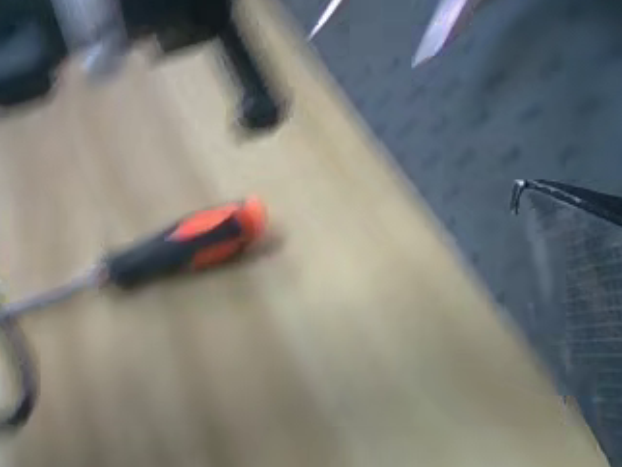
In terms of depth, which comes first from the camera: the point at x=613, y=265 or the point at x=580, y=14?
the point at x=613, y=265
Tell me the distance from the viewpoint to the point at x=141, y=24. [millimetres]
193 mm
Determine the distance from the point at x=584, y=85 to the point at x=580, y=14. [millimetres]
27 mm
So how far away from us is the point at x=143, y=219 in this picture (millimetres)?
405 mm
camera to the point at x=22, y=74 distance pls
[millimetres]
193 mm
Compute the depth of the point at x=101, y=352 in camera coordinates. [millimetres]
347 mm
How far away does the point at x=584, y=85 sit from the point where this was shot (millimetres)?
300 mm
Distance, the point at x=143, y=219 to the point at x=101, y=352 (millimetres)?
85 mm
